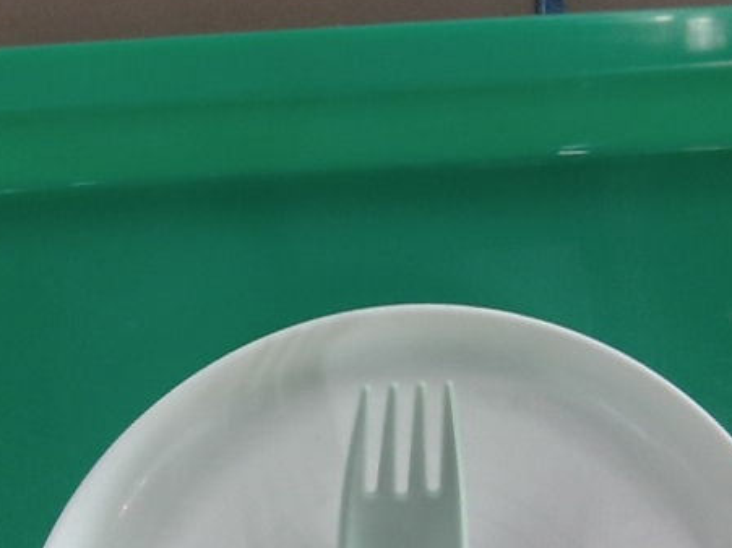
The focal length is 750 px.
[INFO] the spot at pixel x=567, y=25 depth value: 0.16m.
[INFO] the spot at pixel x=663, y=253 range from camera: 0.19m.
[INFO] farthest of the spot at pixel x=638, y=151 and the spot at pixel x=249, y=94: The spot at pixel x=638, y=151.
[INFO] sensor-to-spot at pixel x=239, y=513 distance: 0.18m.
